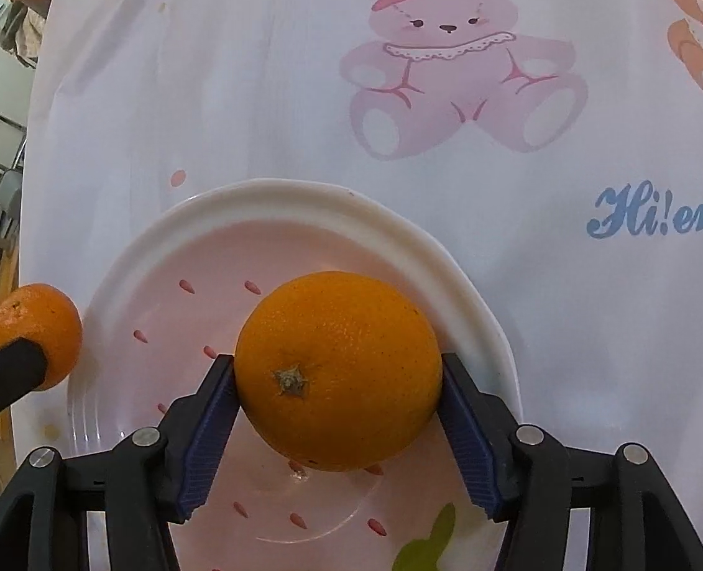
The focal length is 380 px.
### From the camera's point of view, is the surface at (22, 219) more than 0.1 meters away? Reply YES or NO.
YES.

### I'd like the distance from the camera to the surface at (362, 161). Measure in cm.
15 centimeters.

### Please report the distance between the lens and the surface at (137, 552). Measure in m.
0.04 meters.

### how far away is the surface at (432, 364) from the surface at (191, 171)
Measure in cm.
16 centimeters.

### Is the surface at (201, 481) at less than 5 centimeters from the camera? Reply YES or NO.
NO.

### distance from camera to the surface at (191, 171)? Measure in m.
0.19 meters.

